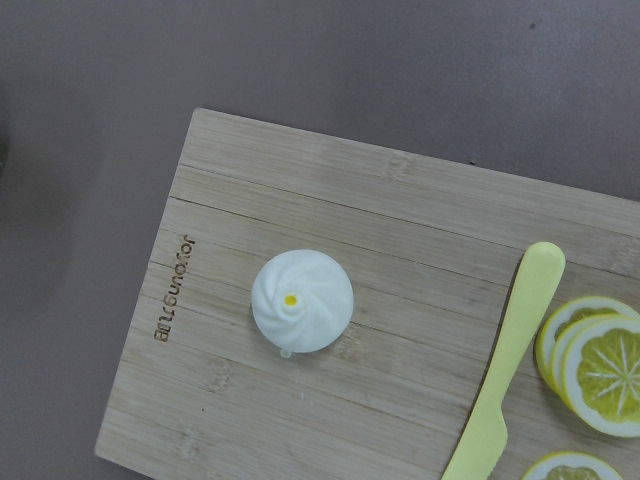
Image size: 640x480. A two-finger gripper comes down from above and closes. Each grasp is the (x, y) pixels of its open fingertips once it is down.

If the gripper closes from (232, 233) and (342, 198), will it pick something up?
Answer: No

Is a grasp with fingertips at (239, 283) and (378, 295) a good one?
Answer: Yes

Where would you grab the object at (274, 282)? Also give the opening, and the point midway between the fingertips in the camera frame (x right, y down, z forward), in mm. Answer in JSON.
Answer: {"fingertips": [[299, 233], [313, 367]], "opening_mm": 80, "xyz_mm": [-9, 36, 276]}

